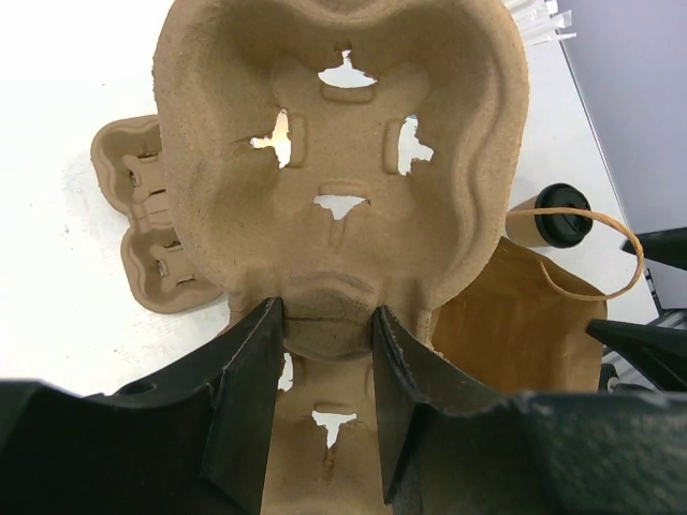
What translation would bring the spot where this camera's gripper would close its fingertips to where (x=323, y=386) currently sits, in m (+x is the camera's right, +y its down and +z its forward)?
(-0.004, 0.043, 0.055)

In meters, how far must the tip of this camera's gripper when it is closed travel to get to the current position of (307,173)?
0.055

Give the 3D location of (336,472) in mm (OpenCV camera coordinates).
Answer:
(-2, 96, 192)

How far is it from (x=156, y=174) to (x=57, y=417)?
49.8 centimetres

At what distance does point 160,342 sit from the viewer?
48.8 centimetres

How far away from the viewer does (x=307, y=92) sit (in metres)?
0.154

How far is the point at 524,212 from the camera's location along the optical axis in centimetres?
58.4

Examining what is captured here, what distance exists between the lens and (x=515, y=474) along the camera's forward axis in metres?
0.034

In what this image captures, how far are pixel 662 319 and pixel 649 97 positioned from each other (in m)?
0.380

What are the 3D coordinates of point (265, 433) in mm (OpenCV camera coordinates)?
(-21, 48, 117)

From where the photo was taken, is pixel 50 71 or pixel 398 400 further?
pixel 50 71

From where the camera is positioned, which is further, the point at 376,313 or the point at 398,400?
the point at 376,313

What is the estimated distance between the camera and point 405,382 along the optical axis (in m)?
0.078

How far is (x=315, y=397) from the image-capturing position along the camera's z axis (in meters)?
0.206

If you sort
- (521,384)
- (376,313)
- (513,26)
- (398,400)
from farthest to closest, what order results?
(521,384) > (376,313) > (513,26) > (398,400)

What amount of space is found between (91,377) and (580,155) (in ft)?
2.604

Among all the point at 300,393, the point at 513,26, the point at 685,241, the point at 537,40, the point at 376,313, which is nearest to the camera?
the point at 513,26

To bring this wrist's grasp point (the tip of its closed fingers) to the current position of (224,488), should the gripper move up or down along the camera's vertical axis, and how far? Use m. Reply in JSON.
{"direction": "down", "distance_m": 0.025}

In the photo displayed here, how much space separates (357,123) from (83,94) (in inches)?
18.85

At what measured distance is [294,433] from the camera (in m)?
0.204

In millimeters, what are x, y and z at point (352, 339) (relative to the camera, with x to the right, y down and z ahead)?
(4, 27, 147)

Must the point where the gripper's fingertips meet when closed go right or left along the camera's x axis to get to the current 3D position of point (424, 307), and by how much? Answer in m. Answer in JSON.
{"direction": "right", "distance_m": 0.032}

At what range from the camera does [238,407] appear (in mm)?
87

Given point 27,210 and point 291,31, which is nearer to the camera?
point 291,31

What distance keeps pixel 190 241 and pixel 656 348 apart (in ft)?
0.959

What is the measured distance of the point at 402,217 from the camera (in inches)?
6.27

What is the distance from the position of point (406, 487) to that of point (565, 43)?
3.015ft
